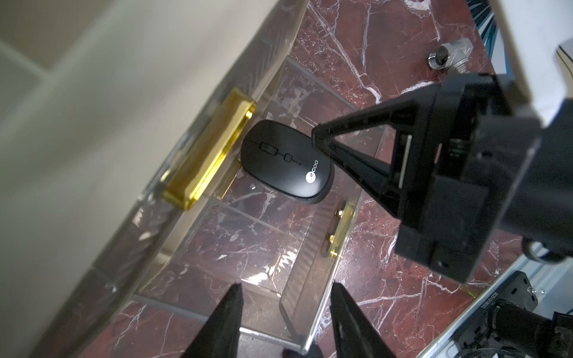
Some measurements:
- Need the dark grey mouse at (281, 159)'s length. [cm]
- My estimate is 9.0 cm.
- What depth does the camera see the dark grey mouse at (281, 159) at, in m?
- 0.180 m, roughly.
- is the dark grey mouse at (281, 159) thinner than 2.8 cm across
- No
